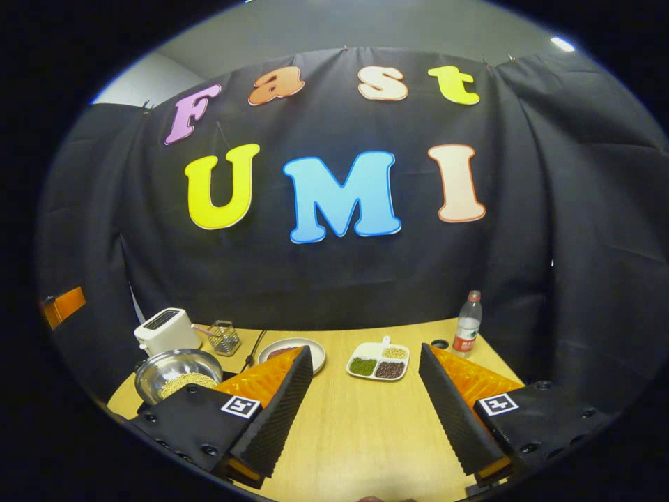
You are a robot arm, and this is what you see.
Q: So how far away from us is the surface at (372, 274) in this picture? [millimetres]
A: ~711 millimetres
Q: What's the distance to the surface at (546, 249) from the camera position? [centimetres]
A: ~56.9 centimetres
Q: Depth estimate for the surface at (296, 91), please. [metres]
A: ~0.613 metres
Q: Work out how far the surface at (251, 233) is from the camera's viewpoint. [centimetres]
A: ~72.7 centimetres
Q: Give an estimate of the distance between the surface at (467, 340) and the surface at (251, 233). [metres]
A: ~0.752 metres
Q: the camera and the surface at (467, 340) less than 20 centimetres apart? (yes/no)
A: no
